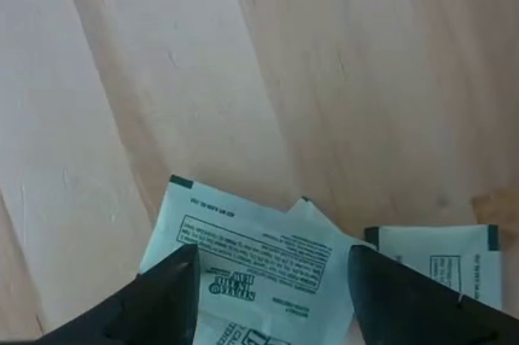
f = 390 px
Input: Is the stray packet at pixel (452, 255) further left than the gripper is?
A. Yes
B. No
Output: B
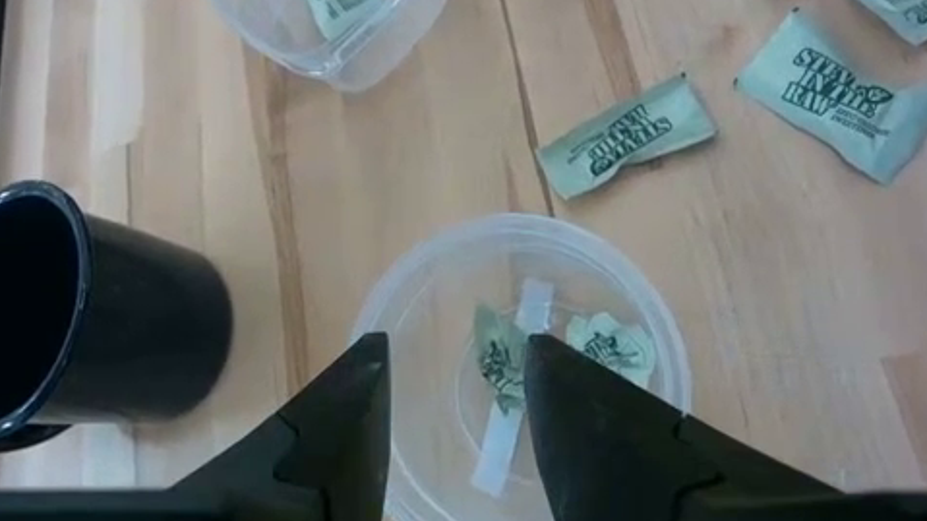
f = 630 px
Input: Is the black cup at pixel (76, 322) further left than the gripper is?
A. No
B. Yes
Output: B
